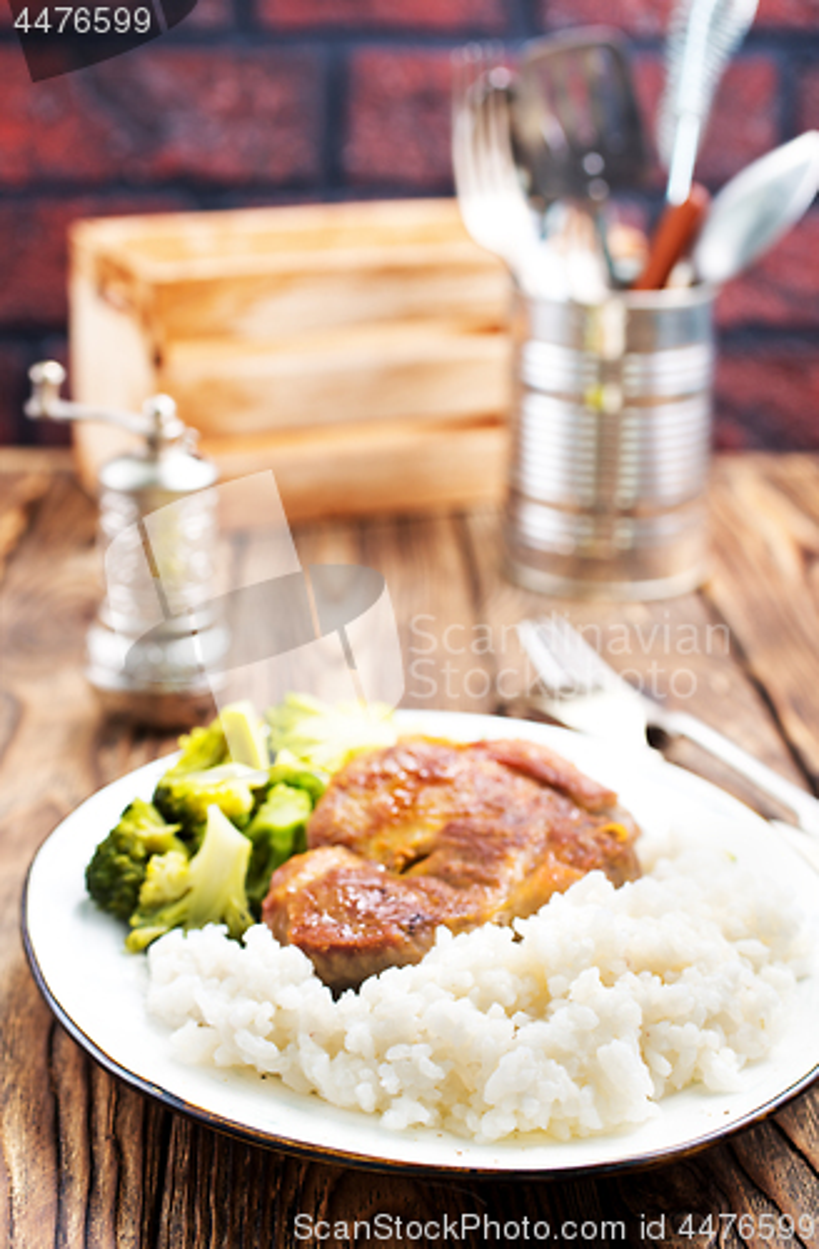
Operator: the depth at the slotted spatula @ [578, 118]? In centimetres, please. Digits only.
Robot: 88.8
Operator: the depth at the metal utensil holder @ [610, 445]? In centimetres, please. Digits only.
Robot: 86.7
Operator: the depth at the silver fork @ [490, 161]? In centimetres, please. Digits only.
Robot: 88.2
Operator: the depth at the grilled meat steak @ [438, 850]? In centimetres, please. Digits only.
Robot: 61.5
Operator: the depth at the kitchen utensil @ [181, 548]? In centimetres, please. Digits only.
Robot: 78.2
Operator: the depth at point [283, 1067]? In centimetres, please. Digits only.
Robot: 56.3
